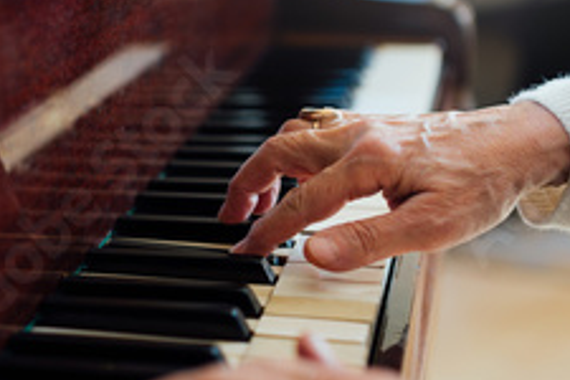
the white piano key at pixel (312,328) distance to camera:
67 cm
